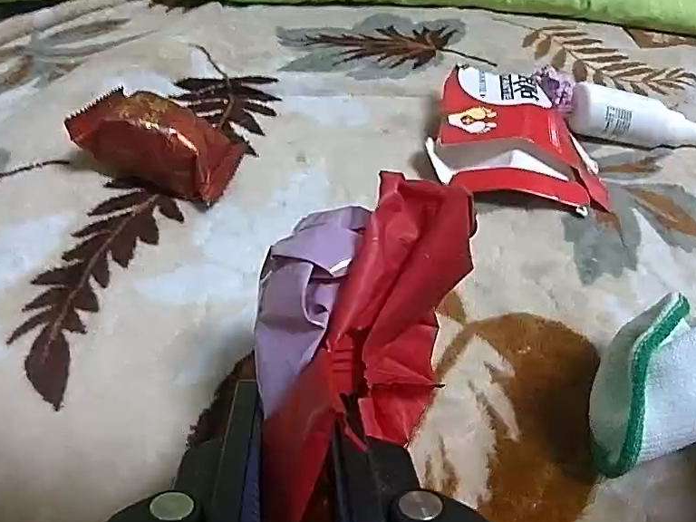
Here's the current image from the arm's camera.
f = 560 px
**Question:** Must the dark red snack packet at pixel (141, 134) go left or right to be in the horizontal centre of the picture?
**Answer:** right

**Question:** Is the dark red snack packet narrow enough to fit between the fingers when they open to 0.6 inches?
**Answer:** nope

